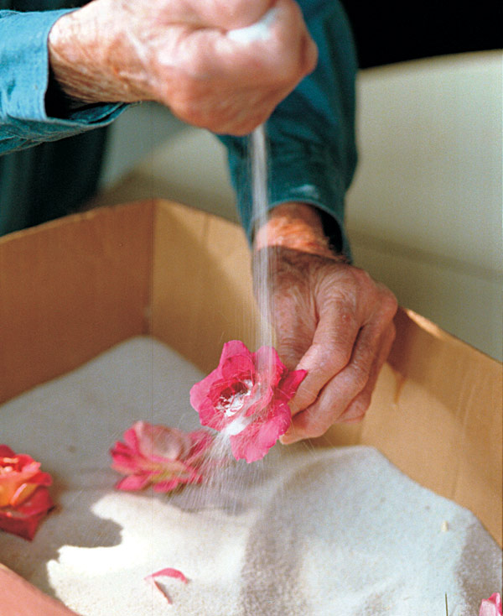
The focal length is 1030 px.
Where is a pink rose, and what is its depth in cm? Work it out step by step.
Pixel: (247, 399)
Edge pixels: (246, 347), (246, 461)
Size in pixels = 461 - 347 = 114 px
Physical size ≈ 8.5 cm
Distance from the camera = focal length · physical size / size in pixels = 1030 · 8.5 / 114 = 76.8 cm
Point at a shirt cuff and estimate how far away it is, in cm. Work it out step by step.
Pixel: (296, 187)
Edge pixels: (230, 160), (343, 207)
Size in pixels = √((343 - 230)² + (207 - 160)²) = 122 px
Physical size ≈ 12.2 cm
Distance from the camera = focal length · physical size / size in pixels = 1030 · 12.2 / 122 = 103.0 cm
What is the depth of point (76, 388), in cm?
97.0
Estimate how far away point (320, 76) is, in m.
1.172
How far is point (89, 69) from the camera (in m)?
0.693
